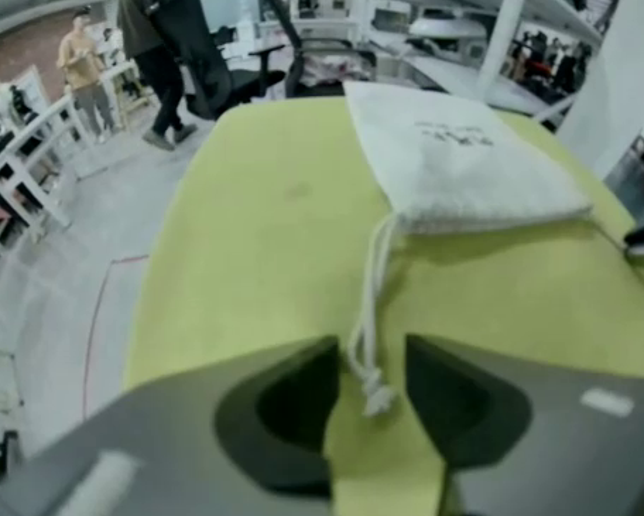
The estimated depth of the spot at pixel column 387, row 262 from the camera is 5.3 in.
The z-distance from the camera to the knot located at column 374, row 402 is 3.9 in.
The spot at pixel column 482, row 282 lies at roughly 4.8 in from the camera.
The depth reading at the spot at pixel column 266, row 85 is 39.3 in.
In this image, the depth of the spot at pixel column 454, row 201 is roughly 5.4 in.
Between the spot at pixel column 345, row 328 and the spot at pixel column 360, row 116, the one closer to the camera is the spot at pixel column 345, row 328.
